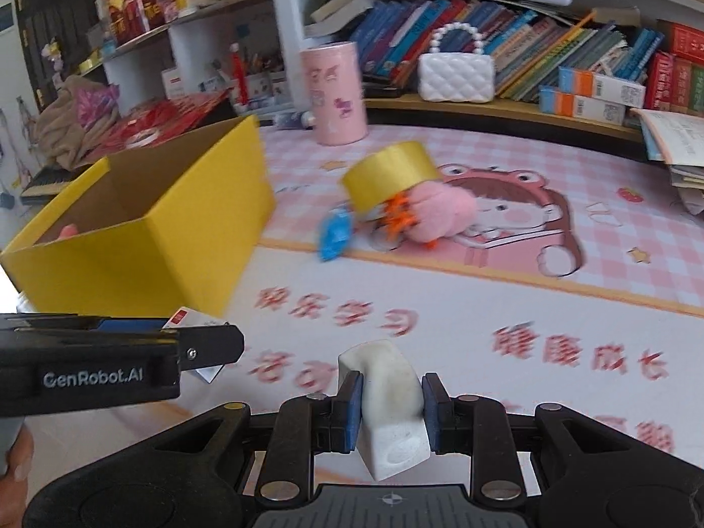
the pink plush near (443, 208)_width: 4.7 centimetres
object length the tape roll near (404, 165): 8.0 centimetres
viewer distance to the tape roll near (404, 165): 31.1 centimetres
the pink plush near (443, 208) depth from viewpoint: 30.3 centimetres
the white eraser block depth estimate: 12.0 centimetres
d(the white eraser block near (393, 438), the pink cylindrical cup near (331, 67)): 52.6 centimetres
